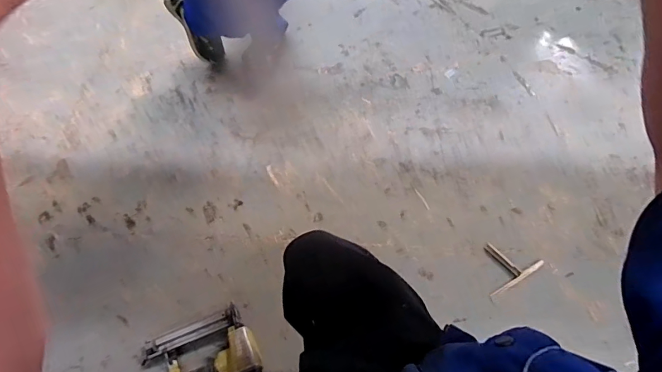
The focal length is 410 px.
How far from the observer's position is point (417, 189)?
3.546 feet

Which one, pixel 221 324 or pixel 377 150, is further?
pixel 377 150

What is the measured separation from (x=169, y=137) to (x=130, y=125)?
0.128m

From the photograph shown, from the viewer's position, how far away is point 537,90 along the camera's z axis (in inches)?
47.15

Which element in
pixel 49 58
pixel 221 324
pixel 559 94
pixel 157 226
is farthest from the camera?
pixel 49 58

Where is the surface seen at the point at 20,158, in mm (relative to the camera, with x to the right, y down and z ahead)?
(-887, -81, 1197)

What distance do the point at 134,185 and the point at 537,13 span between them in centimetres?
136.6

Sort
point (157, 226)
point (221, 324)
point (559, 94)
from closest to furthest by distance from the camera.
point (221, 324), point (157, 226), point (559, 94)

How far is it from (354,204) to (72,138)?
0.844m

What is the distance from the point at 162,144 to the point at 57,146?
304mm

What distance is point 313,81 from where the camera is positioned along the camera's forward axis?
124.3cm

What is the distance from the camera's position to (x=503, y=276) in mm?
969

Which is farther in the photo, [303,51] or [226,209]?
[303,51]

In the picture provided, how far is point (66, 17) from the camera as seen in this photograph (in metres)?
1.416

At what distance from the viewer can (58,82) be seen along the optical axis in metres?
1.286

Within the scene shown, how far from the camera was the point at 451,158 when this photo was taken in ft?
3.659

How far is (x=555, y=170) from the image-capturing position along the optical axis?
108.8 centimetres

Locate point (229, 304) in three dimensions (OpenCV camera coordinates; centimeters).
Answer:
(-23.1, 26.9, 95.8)

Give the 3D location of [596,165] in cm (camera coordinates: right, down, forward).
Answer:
(71.3, -5.6, 106.9)

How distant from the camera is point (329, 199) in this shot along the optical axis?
3.556 feet

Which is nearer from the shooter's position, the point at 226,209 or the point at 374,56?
the point at 226,209

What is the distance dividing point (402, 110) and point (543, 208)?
1.522 ft

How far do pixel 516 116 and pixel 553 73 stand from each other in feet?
0.677
